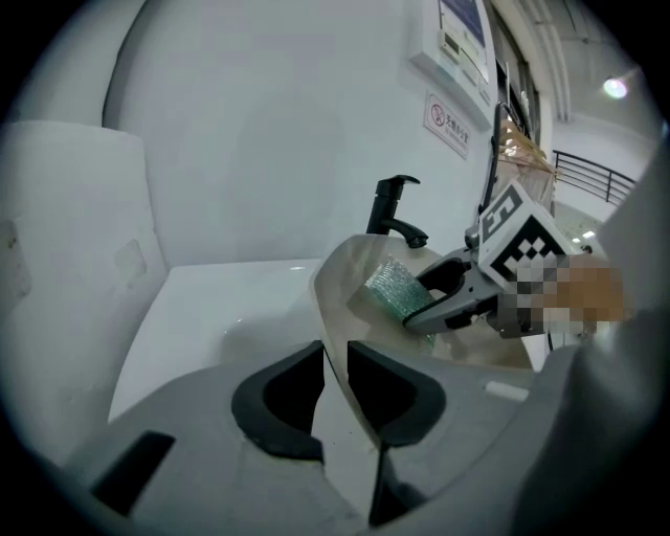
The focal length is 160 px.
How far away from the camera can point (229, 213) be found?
9.95 inches

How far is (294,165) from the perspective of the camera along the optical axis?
260 millimetres

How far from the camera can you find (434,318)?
5.75 inches

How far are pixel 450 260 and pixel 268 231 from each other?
31.6 cm

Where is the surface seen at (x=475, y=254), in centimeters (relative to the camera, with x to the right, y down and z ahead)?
(15.9, -1.2, 14.4)

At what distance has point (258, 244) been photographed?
299 mm

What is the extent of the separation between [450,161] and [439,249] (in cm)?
30.1

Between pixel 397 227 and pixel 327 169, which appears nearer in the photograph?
pixel 397 227

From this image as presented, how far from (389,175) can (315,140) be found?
187 mm

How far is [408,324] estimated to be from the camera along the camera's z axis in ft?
0.559

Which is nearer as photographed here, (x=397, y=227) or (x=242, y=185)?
(x=397, y=227)

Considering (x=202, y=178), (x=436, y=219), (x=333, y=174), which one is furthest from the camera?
(x=436, y=219)

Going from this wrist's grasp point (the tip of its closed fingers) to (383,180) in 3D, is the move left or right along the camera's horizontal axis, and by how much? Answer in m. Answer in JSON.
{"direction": "right", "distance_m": 0.068}

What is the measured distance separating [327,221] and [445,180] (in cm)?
40.1

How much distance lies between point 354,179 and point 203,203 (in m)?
0.299

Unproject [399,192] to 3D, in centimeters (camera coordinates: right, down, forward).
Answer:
(10.1, -11.5, 22.6)

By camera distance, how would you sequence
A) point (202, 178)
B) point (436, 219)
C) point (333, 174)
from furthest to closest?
point (436, 219) > point (333, 174) > point (202, 178)

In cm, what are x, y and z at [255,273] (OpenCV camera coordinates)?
(-13.6, 1.5, 25.5)

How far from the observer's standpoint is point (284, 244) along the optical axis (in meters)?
0.319

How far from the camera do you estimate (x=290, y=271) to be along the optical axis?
0.935 feet

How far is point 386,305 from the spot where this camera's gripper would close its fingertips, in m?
0.095

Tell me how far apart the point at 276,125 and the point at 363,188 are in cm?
21.5

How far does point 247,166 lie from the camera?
230mm

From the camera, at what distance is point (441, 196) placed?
1.359ft

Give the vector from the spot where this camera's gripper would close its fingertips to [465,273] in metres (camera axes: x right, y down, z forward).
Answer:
(0.138, -0.044, 0.038)

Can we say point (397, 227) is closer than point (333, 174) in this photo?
Yes
